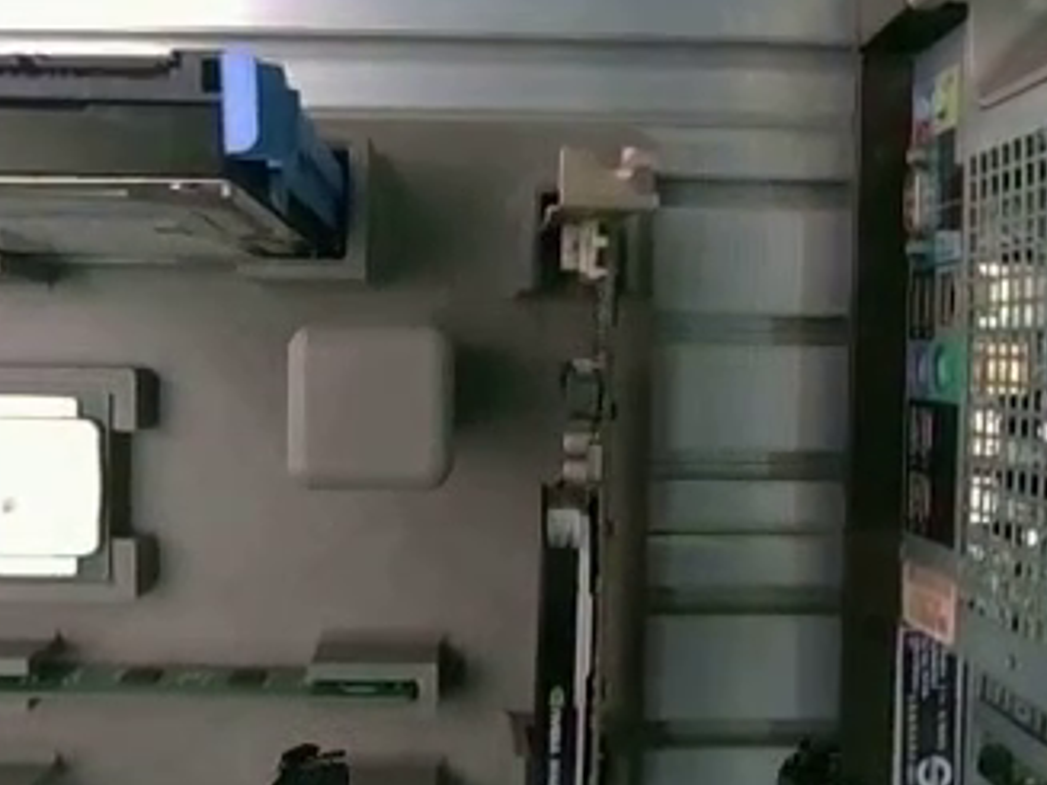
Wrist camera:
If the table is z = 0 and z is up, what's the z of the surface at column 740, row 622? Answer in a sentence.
The surface at column 740, row 622 is 0.0 cm above the table.
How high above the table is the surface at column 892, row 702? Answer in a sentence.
Relative to the table, the height of the surface at column 892, row 702 is 1.6 cm.
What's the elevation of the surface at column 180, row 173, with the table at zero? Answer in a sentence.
Measured up from the table, the surface at column 180, row 173 is at 15.7 cm.
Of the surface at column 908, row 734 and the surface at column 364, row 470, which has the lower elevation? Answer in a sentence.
Of the surface at column 908, row 734 and the surface at column 364, row 470, the surface at column 908, row 734 is lower.
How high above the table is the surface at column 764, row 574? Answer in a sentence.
Measured up from the table, the surface at column 764, row 574 is at 0.0 cm.
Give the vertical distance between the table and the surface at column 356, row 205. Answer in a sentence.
Measured up from the table, the surface at column 356, row 205 is at 4.4 cm.
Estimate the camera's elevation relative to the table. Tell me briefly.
The camera is 36.8 cm above the table.
